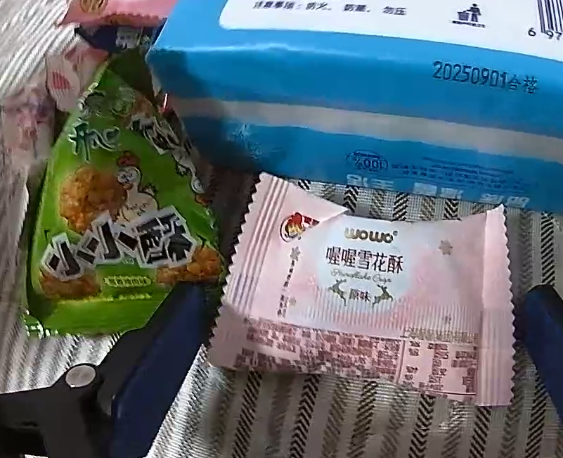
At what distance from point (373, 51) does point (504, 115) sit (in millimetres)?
33

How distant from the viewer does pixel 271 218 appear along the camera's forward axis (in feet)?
0.39

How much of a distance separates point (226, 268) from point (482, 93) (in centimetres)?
8.7

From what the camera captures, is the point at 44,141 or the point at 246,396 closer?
the point at 246,396

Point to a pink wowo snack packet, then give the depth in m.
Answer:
(370,290), 0.104 m

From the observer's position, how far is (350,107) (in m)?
0.10

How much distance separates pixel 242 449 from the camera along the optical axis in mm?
112

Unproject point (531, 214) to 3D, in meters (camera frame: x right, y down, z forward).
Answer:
(0.077, -0.003, 0.119)

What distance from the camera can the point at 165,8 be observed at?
0.377 feet

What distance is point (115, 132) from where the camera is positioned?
0.335 ft

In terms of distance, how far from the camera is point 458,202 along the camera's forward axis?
0.13 metres

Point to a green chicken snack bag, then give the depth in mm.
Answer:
[117,226], 107 mm

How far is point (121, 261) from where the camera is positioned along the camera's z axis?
112mm

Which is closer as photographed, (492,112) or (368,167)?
(492,112)

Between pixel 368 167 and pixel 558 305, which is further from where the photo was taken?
pixel 368 167

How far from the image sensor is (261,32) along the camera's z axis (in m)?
0.09

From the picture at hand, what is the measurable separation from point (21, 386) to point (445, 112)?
166mm

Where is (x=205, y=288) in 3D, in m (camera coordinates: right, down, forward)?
(-0.021, 0.017, 0.119)

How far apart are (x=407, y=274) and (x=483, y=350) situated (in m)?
0.03

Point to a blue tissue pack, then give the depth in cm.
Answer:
[445,43], 8.0 cm
